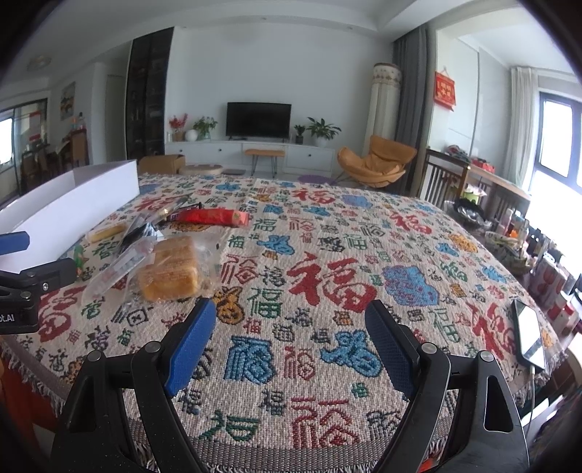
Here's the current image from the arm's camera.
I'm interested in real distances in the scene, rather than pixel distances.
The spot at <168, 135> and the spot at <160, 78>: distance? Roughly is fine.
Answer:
~3 feet.
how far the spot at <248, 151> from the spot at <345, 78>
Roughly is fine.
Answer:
~5 feet.
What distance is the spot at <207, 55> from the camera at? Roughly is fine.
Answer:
~7 feet.
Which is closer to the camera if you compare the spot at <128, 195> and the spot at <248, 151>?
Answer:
The spot at <128, 195>.
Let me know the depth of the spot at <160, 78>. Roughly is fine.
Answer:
~7 feet.
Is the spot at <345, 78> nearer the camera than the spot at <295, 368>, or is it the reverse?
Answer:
The spot at <295, 368>.
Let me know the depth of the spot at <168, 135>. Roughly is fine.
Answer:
~9 feet.
